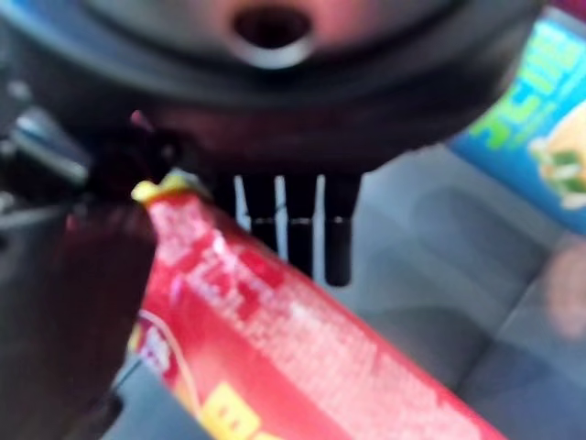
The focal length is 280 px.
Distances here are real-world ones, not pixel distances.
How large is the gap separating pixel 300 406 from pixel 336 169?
0.240ft

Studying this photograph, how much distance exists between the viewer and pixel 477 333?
21.1 centimetres

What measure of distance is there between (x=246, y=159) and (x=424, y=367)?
0.703 ft

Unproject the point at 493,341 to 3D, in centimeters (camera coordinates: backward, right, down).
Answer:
(-20.8, 15.1, 8.4)

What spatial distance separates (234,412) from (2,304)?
6.6 cm

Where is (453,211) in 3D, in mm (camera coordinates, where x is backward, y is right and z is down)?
(-240, 140, -16)

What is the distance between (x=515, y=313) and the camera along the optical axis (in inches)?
8.36

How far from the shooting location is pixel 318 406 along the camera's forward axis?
8.4cm

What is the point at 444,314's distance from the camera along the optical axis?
0.217 meters

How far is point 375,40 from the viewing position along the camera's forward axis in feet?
0.142

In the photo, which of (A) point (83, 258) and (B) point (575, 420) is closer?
(A) point (83, 258)

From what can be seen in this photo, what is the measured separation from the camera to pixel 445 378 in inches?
8.07

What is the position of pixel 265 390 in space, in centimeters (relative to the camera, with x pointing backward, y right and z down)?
(-8.7, -0.8, 5.1)

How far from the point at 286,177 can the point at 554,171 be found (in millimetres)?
121

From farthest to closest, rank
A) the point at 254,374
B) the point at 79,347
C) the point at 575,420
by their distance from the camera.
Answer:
the point at 575,420
the point at 254,374
the point at 79,347

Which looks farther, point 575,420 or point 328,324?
point 575,420

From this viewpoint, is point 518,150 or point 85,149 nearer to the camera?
point 85,149

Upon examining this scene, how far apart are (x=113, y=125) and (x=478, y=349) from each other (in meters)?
0.258

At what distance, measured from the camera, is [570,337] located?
0.537 ft

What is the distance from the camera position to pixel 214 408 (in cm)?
8.8

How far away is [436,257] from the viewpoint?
231 millimetres

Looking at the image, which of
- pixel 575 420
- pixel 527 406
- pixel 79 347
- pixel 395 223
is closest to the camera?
pixel 79 347

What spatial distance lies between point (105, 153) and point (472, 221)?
0.860 ft
